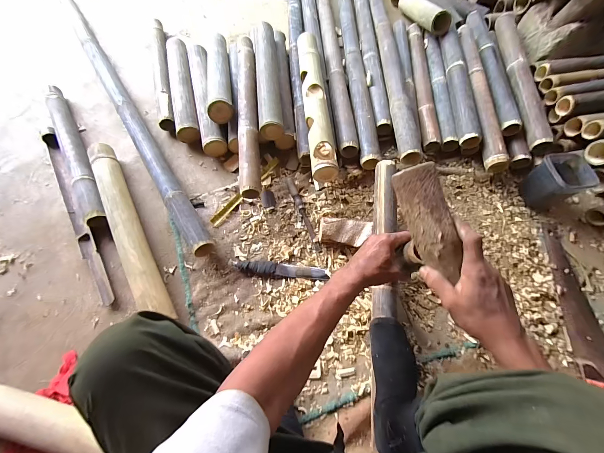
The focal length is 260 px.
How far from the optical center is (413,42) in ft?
3.383

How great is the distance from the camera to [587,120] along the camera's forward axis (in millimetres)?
769

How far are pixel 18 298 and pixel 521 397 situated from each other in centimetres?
100.8

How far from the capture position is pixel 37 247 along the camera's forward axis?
2.398 ft

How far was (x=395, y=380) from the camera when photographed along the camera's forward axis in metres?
0.491

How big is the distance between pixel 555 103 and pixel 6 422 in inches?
63.16

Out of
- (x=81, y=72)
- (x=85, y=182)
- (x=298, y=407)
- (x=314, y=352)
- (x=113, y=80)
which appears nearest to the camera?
(x=314, y=352)

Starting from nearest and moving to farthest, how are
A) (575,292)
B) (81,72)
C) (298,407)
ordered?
(298,407), (575,292), (81,72)

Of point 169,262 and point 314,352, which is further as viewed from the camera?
point 169,262

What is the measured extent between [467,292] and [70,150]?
1097 mm

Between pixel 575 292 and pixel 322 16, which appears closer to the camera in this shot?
pixel 575 292

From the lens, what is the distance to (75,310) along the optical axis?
0.665 metres

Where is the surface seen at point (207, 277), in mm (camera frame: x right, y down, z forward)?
(-250, 135, 701)

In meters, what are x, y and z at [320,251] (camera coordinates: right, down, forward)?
(0.051, 0.070, 0.733)

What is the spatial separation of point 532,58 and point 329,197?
96.4 centimetres

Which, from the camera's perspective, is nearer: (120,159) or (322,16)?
(120,159)

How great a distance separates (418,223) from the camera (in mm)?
395

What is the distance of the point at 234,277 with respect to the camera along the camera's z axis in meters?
0.705

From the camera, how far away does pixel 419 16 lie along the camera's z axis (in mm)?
1050

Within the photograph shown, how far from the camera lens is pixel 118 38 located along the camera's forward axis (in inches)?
45.37

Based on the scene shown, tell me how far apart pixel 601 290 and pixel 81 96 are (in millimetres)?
1756

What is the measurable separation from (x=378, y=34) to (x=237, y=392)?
1.258m

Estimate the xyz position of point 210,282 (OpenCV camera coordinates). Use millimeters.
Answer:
(-240, 147, 696)
